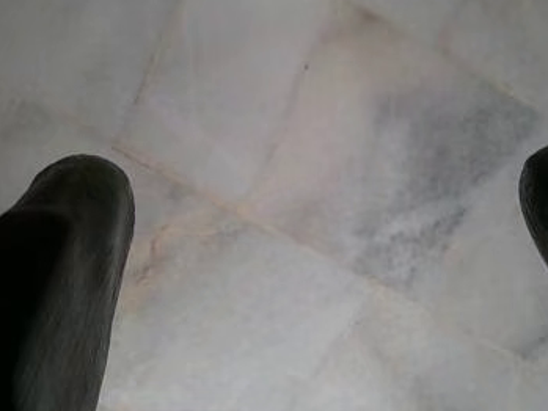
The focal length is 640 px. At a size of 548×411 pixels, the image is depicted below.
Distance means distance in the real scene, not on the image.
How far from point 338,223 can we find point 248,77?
17.8 centimetres

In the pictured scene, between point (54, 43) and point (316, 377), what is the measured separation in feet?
1.419

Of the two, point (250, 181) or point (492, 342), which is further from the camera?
point (492, 342)

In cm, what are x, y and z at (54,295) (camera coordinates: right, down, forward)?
(-2.2, 0.9, 6.4)

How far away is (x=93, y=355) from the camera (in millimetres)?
86

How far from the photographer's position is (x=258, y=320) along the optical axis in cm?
66.8

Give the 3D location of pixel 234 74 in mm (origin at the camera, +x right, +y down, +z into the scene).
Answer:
(-40, -133, 632)

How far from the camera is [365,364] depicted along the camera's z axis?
0.695 m

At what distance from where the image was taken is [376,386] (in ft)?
2.298

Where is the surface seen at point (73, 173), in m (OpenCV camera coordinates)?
(-0.029, -0.005, 0.091)

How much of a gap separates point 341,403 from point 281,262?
164 millimetres

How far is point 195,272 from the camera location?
25.60 inches

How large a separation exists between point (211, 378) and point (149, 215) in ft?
0.588

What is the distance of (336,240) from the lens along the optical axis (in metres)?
0.674

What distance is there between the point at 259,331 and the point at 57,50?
349 millimetres

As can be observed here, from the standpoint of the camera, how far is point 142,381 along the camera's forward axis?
653mm

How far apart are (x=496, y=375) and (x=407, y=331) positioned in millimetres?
115

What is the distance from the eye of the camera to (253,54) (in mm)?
633

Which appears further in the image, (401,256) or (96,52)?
(401,256)

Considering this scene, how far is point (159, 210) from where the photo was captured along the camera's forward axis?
0.636 metres
